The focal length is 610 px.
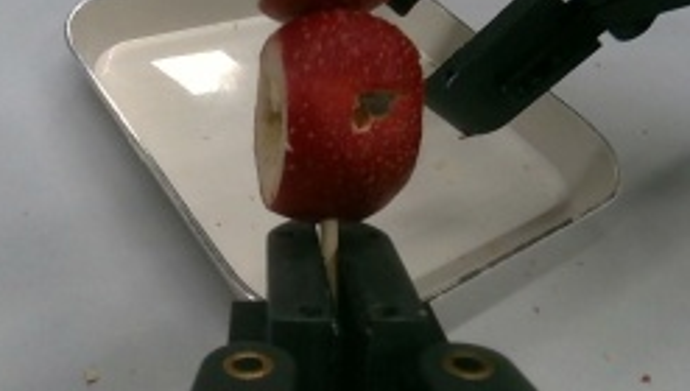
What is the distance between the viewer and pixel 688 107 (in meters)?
0.300

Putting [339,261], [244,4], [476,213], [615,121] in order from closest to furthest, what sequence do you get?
[339,261] → [476,213] → [244,4] → [615,121]

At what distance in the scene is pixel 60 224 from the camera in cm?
15.5

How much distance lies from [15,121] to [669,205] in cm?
23.1

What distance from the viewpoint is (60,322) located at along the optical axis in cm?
13.6

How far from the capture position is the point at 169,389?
0.134 metres

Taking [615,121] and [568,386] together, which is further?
[615,121]

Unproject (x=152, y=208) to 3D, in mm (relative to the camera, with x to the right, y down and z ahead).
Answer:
(-56, 4, 169)

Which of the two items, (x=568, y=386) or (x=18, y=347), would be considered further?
(x=568, y=386)

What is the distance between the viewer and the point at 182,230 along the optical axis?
16.7 cm

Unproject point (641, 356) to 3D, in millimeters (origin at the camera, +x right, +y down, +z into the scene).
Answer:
(84, 47, 185)

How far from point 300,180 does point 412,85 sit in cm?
2.0

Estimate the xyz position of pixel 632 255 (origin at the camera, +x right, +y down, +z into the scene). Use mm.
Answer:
(95, 21, 216)

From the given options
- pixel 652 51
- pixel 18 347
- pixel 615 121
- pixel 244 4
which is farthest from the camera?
pixel 652 51

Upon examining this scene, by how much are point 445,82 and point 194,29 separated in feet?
0.375

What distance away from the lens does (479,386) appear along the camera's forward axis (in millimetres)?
66

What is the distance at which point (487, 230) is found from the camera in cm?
20.0

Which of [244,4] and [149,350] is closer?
[149,350]

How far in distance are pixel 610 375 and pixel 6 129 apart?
18.9cm

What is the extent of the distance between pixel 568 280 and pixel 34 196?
6.38 inches

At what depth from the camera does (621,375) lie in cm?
17.8

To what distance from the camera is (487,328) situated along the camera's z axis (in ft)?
0.575
